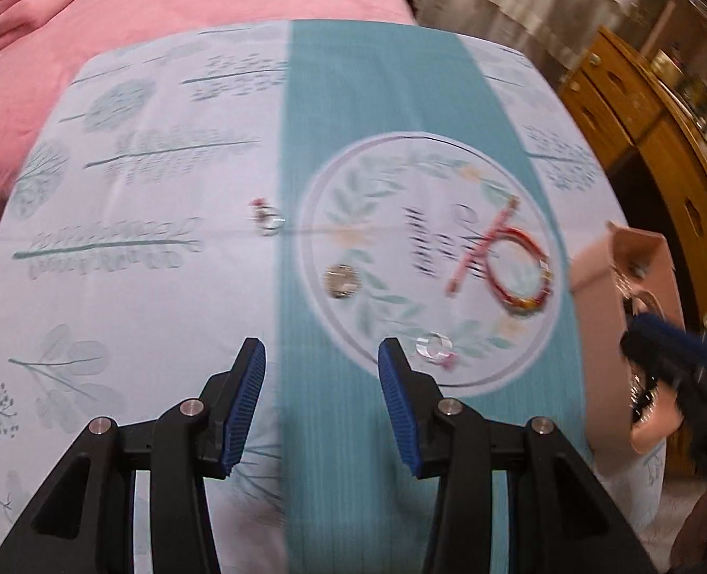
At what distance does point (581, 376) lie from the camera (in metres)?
0.198

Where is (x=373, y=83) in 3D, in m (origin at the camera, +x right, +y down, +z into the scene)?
(0.023, -0.194, 0.265)

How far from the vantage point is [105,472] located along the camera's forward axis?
4.8cm

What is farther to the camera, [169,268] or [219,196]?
[219,196]

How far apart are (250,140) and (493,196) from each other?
7.82 inches

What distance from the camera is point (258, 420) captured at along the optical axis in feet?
0.534

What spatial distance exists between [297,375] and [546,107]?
1.351 feet

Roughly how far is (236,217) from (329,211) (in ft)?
0.206

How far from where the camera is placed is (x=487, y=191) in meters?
0.238

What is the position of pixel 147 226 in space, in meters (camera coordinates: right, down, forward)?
(-0.142, -0.040, 0.188)

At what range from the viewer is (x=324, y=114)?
24.0cm

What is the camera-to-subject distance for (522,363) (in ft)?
0.640

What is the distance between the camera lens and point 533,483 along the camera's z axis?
55mm

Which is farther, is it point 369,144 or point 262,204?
point 369,144

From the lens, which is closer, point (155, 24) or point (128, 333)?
point (128, 333)

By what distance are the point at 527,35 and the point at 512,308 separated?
1.066 meters

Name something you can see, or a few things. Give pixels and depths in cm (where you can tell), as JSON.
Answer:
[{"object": "wooden dresser", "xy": [656, 139]}, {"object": "patterned tablecloth", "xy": [148, 296], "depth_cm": 17.4}, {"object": "pink charm", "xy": [270, 217], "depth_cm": 20.3}, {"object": "red beaded bracelet", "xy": [523, 272]}]

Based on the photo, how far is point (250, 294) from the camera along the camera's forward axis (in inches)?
7.28
